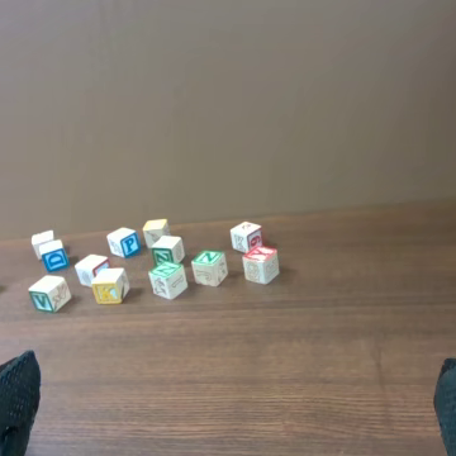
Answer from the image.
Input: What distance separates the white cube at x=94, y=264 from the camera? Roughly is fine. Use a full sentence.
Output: Along the camera's viewing axis, the white cube at x=94, y=264 is 0.50 m out.
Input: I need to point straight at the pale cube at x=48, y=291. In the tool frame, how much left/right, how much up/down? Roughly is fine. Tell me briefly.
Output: It's 0.22 m left and 0.19 m down.
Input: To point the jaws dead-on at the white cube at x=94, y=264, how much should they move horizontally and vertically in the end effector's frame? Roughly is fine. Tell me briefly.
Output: Go 0.18 m left and 0.18 m down.
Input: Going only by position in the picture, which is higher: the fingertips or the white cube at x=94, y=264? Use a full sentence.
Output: In the picture, the white cube at x=94, y=264 appears higher than the fingertips.
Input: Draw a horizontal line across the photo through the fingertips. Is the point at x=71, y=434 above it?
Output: No.
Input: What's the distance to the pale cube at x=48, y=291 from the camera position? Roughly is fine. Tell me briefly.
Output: The pale cube at x=48, y=291 sits 0.46 m from the camera.
